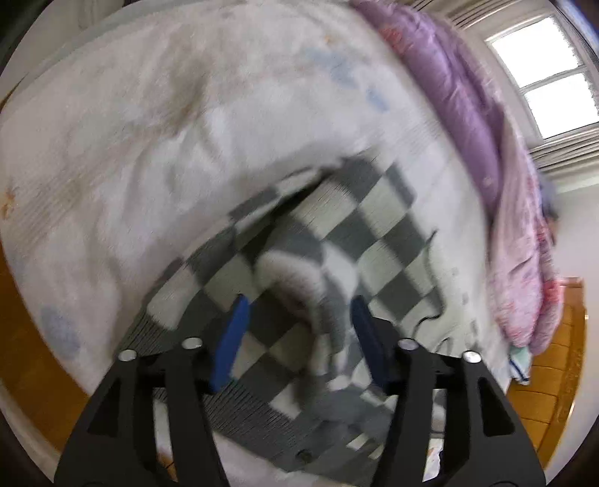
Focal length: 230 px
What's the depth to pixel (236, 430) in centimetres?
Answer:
18.3 centimetres
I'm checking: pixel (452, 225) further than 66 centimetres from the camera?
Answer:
no
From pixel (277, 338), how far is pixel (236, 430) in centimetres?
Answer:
12.6 centimetres
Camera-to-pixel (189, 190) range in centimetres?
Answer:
20.4 centimetres
